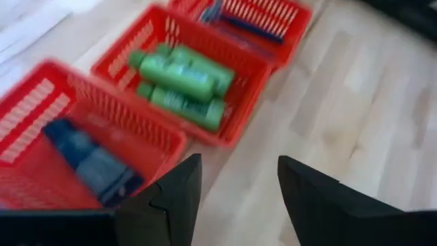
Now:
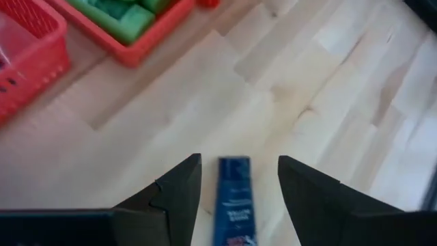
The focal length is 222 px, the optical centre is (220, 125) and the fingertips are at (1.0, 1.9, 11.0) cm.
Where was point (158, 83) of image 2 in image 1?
[235, 154]
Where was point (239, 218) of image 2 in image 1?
out of view
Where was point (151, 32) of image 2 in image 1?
[236, 122]
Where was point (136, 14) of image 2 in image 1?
[215, 106]
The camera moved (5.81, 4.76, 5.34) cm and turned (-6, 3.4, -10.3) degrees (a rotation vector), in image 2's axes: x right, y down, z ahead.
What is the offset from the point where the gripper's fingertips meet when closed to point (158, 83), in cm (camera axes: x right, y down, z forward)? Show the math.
In image 1: (235, 154)
Lens distortion: small
With the camera's turn undone = (235, 154) rotated by (6, -3.4, 10.3) degrees = (218, 132)
Shift in x = 218 - 158 = 60 px
Pixels from centre = 218 - 220 = -2 px
Depth = (focal length · move right - pixels from centre · move ahead) / shift = (222 · 5.81 - (-2) · 5.34) / 60 = (1289.82 - (-10.68)) / 60 = 1300.5 / 60 = 21.7 cm
Right of the camera = (x - centre x) · depth / focal length = (158 - 220) · 21.7 / 222 = -6.1 cm
Down from the camera = (y - centre y) · depth / focal length = (83 - 125) · 21.7 / 222 = -4.1 cm
Offset = (right, down, depth) - fingertips = (-6.1, -4.1, 21.7) - (1.0, 1.9, 11.0) = (-7.1, -6.0, 10.7) cm
Is that point where the fingertips would close? no
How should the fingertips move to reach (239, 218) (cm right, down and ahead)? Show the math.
In image 1: out of view, so can't triangulate
Estimated depth ≈ 18.5 cm
Right of the camera = (x - centre x) · depth / focal length = (239 - 220) · 18.5 / 222 = 1.6 cm
Down from the camera = (y - centre y) · depth / focal length = (218 - 125) · 18.5 / 222 = 7.8 cm
Offset = (right, down, depth) - fingertips = (1.6, 7.8, 18.5) - (1.0, 1.9, 11.0) = (0.6, 5.9, 7.5) cm
Is that point where the fingertips would close? no
